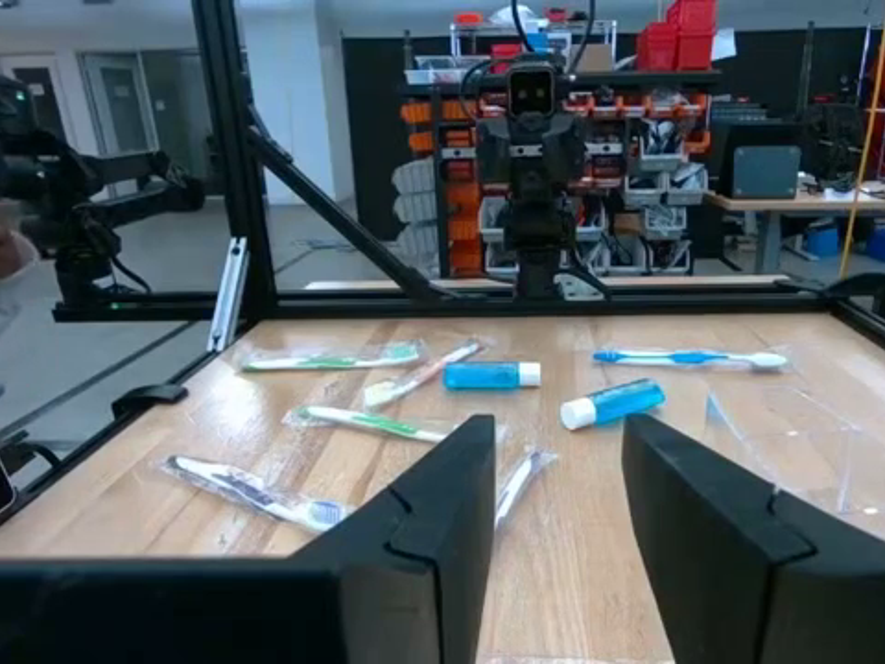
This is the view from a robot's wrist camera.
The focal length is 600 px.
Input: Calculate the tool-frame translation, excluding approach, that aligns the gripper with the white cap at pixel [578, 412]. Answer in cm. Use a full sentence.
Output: It's 5.1 cm to the right and 17.2 cm down in the gripper's frame.
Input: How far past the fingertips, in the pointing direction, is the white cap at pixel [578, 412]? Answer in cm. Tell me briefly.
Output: 33.0 cm in the pointing direction.
